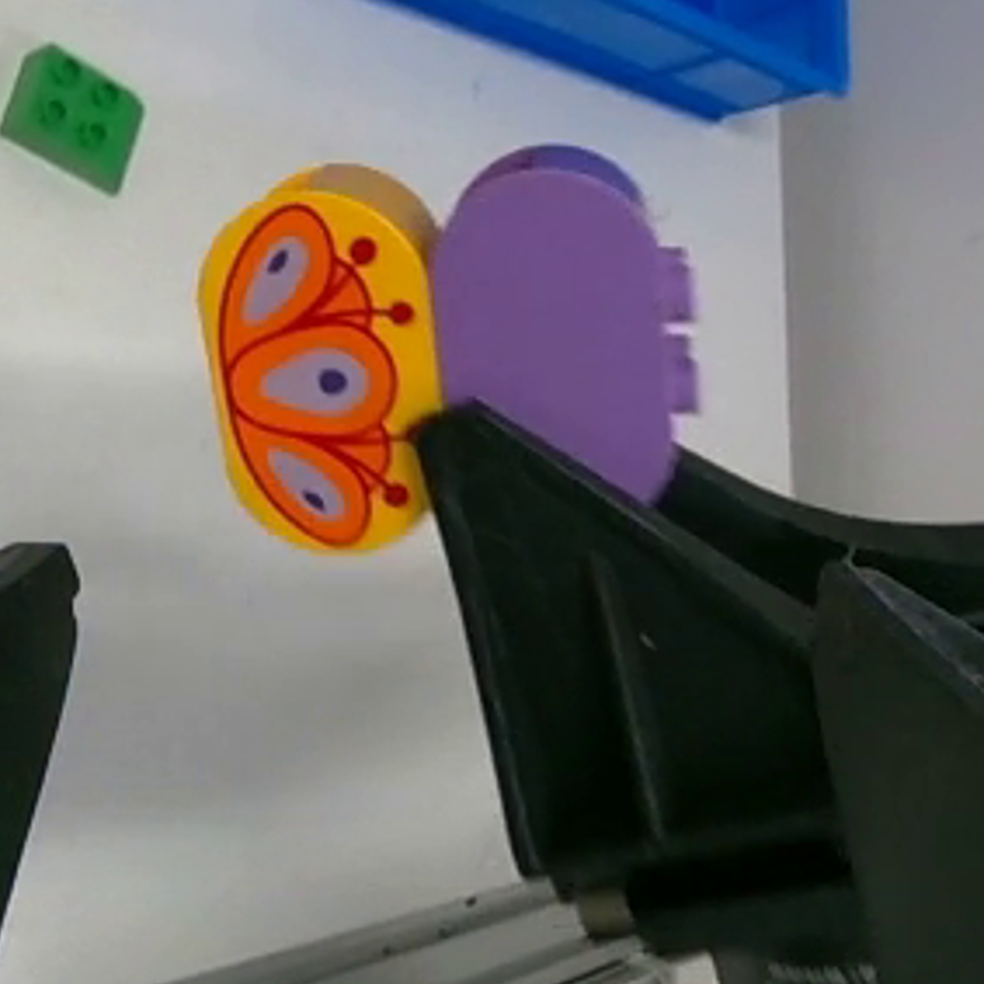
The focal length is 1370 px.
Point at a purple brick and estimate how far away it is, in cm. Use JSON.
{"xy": [565, 311], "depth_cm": 22.1}
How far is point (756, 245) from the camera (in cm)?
81.0
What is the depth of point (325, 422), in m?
0.23
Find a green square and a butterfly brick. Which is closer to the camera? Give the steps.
Green square: at (74, 113), depth ≈ 46.7 cm
Butterfly brick: at (318, 363), depth ≈ 22.7 cm
Depths: 22.7 < 46.7
Closer: butterfly brick
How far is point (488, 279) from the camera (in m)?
0.22
